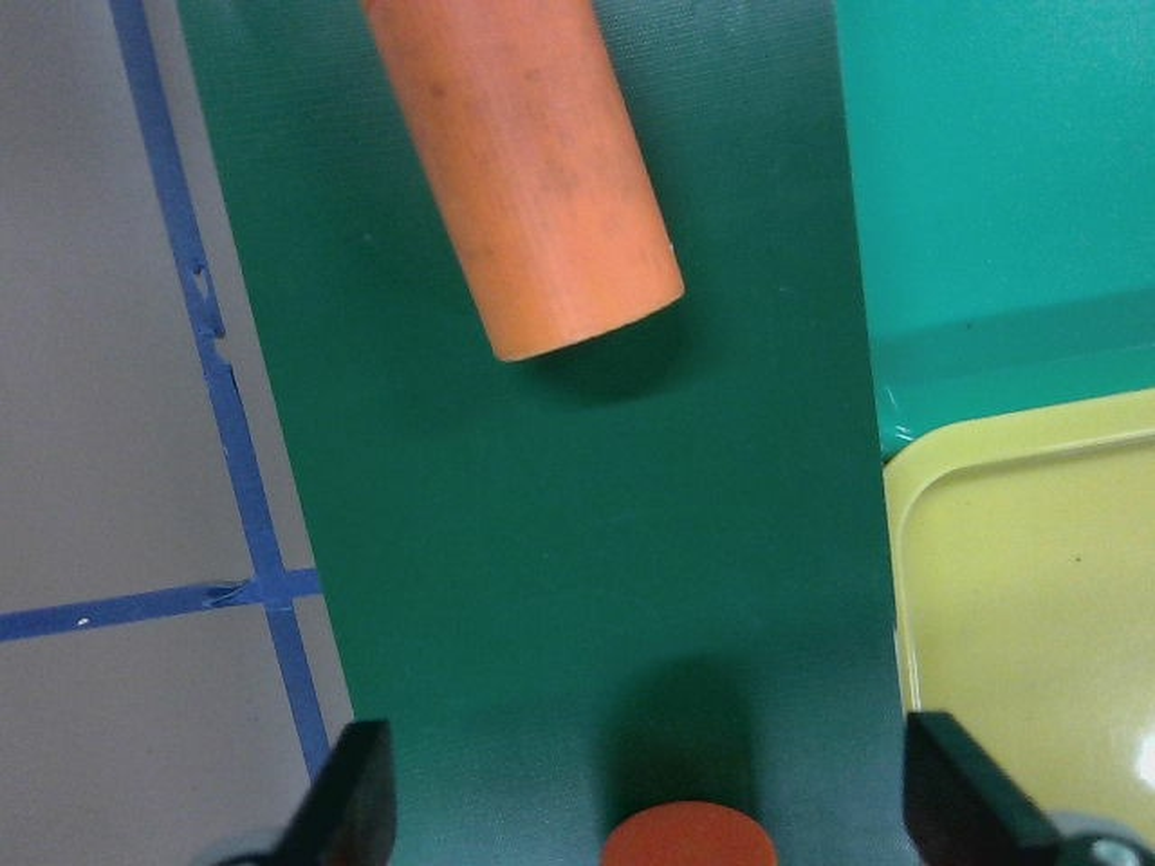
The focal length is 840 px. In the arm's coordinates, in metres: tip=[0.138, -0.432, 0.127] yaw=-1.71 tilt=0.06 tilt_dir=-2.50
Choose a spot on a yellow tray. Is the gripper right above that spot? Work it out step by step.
Yellow tray: at (1020, 513)
Where the gripper would land: (615, 612)
Error right in the image ≈ 0.148 m
Error up in the image ≈ 0.006 m
Image right, in the arm's axes = (cos(yaw), sin(yaw)) = (cos(-1.71), sin(-1.71)) = (-0.139, -0.990)
Image up, in the arm's axes = (-sin(yaw), cos(yaw)) = (0.990, -0.139)
Move = error right × image right + error up × image up = 0.148 × (-0.139, -0.990) + 0.006 × (0.990, -0.139) = (-0.015, -0.147) m
Target = tip + move = (0.138, -0.432) + (-0.015, -0.147) = (0.123, -0.579) m
Length of the move = √((-0.015)² + (-0.147)²) = 0.148 m
Lined up (within 0.02 m)? 0.148 ≥ 0.02, so no
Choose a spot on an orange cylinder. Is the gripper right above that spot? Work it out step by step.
Orange cylinder: at (508, 91)
Where the gripper would land: (615, 612)
Error right in the image ≈ -0.022 m
Error up in the image ≈ 0.122 m
Image right, in the arm's axes = (cos(yaw), sin(yaw)) = (cos(-1.71), sin(-1.71)) = (-0.139, -0.990)
Image up, in the arm's axes = (-sin(yaw), cos(yaw)) = (0.990, -0.139)
Move = error right × image right + error up × image up = -0.022 × (-0.139, -0.990) + 0.122 × (0.990, -0.139) = (0.124, 0.005) m
Target = tip + move = (0.138, -0.432) + (0.124, 0.005) = (0.262, -0.427) m
Length of the move = √(0.124² + 0.005²) = 0.124 m
Lined up (within 0.02 m)? 0.124 ≥ 0.02, so no
